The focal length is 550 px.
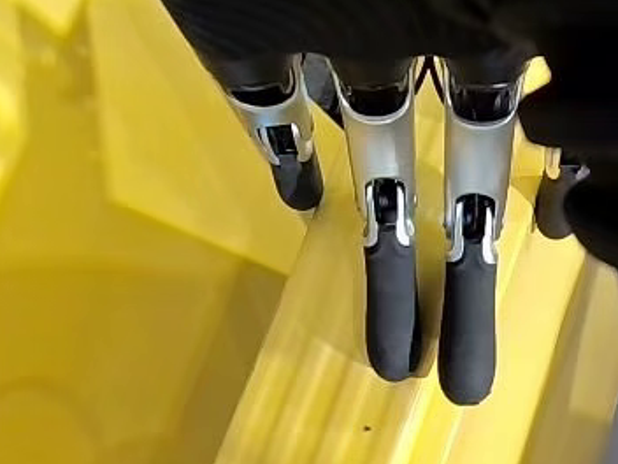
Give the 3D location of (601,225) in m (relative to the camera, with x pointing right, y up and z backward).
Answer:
(0.033, 0.001, -0.058)

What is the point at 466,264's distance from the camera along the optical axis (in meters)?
0.12

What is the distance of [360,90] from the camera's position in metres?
0.11

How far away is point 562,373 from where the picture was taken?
204mm

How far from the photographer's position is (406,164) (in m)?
0.12

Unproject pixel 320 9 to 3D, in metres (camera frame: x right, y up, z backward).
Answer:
(0.002, 0.030, -0.083)

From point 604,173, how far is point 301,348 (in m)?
0.09

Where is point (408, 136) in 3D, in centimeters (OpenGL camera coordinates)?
(2.1, 2.0, -11.8)

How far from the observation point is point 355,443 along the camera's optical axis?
0.12 meters

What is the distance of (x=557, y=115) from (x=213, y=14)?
56 millimetres

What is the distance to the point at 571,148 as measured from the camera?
0.194 feet

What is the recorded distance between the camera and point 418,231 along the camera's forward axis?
0.451 ft

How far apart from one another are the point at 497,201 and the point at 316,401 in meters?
0.06

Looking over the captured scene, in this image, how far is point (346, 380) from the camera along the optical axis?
0.426ft

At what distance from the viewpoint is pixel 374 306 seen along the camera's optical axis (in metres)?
0.12
